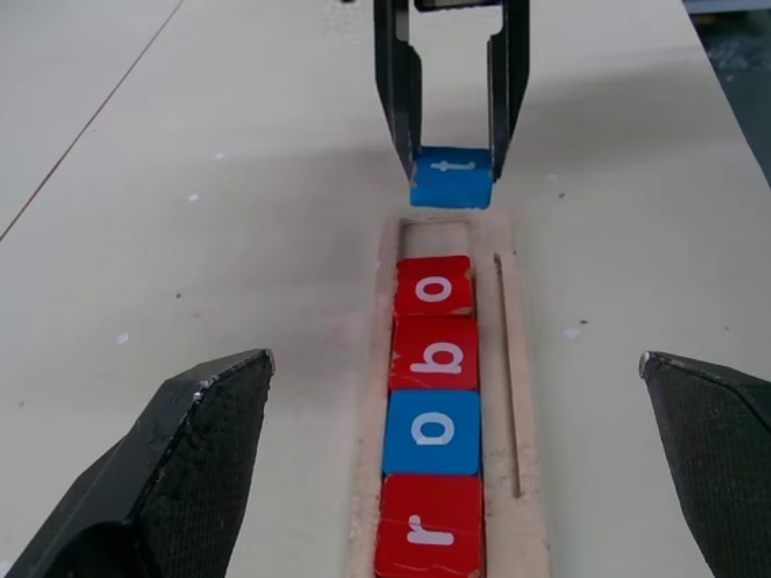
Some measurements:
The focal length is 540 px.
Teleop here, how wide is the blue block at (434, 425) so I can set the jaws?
2.9 centimeters

